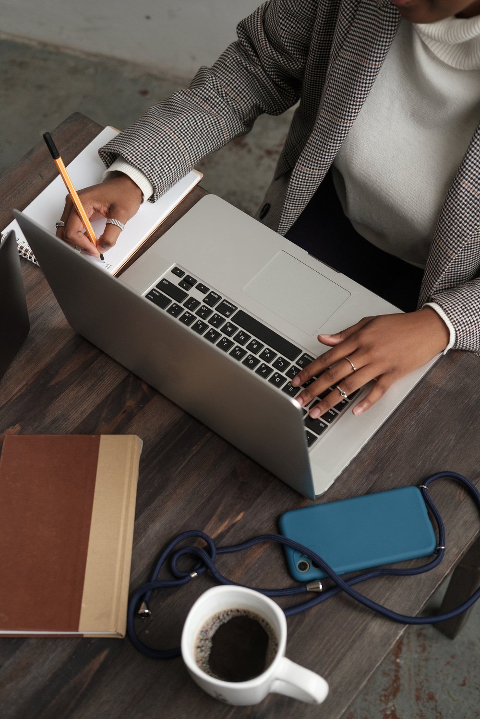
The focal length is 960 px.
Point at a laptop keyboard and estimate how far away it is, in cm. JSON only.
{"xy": [242, 339], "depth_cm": 95.3}
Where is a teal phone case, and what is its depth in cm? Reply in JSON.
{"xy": [359, 533], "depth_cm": 86.6}
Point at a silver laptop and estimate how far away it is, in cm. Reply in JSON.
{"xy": [227, 333], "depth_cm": 95.7}
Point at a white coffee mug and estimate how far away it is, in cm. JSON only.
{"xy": [272, 674], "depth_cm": 73.9}
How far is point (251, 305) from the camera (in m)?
0.97
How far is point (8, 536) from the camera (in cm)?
85.9
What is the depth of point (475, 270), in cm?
104.8
